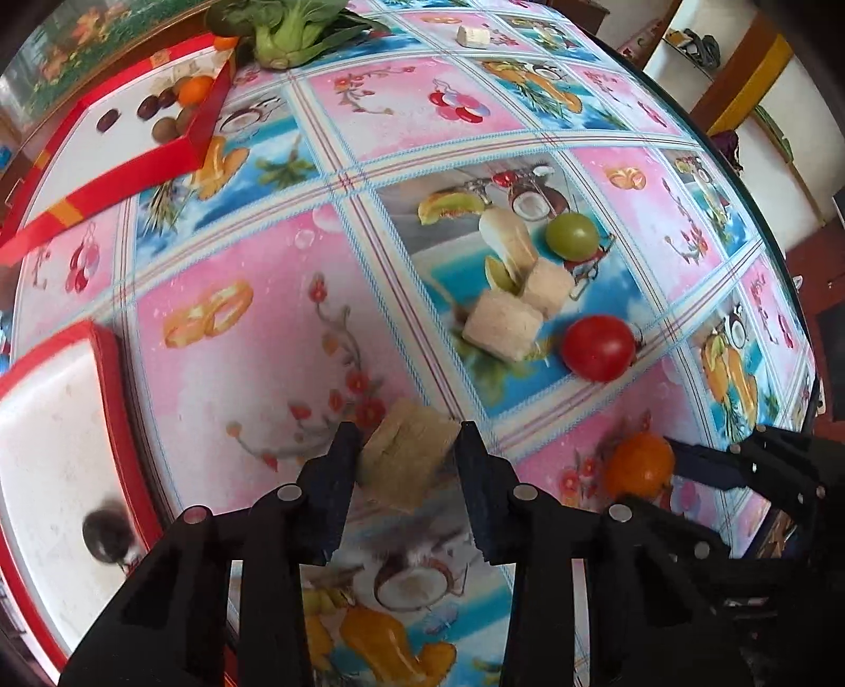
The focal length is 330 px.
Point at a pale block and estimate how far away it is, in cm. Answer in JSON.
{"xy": [503, 325], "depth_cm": 11.8}
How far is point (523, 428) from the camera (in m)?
0.131
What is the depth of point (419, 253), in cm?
14.8
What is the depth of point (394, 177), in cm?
15.9
